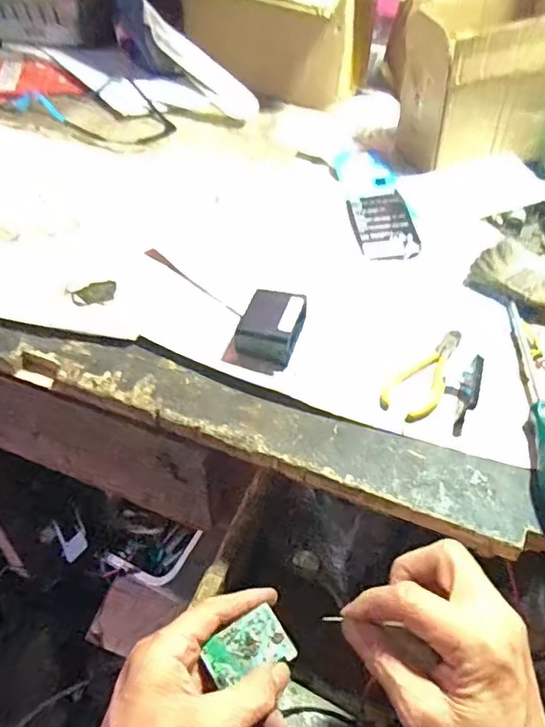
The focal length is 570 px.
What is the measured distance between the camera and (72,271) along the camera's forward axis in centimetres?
48.7

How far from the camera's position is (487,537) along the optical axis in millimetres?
335

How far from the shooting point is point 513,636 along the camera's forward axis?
291 millimetres

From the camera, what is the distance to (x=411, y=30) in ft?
1.808

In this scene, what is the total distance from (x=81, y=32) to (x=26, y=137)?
0.235 meters

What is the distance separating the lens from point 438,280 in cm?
49.5

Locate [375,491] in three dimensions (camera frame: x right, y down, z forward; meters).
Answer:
(0.064, 0.080, 0.352)

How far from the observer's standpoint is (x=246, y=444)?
377mm

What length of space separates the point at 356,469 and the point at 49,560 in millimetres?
806

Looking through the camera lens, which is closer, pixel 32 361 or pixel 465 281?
pixel 32 361

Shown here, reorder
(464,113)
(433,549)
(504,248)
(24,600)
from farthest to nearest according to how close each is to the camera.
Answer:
(24,600) → (464,113) → (504,248) → (433,549)

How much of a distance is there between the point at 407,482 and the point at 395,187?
0.339 meters

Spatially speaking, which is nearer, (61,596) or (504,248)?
(504,248)

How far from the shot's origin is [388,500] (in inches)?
13.80

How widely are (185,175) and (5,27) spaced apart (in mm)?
431

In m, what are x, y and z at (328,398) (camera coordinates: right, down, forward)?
(0.040, 0.025, 0.402)

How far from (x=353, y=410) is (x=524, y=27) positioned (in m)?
0.377

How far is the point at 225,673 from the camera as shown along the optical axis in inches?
12.90

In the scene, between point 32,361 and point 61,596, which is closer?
point 32,361

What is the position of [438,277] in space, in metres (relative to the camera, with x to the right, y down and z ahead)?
(0.145, -0.075, 0.497)

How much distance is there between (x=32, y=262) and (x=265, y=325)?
220 millimetres

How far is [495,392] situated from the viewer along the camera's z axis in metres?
0.409

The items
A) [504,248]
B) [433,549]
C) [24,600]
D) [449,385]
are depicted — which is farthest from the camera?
[24,600]
